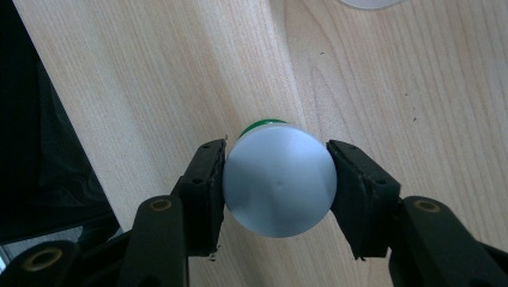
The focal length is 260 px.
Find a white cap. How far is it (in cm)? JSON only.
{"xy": [279, 177], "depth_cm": 8.5}
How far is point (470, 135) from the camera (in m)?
0.142
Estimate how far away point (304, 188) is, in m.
0.086
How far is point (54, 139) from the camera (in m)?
0.222
